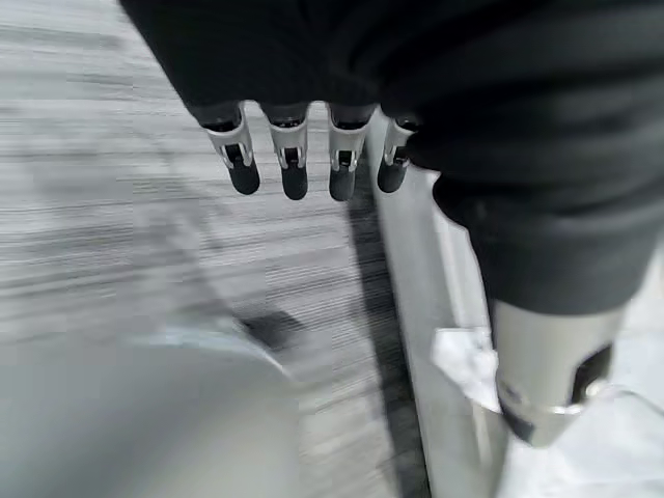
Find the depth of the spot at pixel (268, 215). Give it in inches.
25.4 inches
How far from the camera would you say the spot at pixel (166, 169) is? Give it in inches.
22.5 inches
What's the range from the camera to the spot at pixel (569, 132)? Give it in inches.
1.6 inches
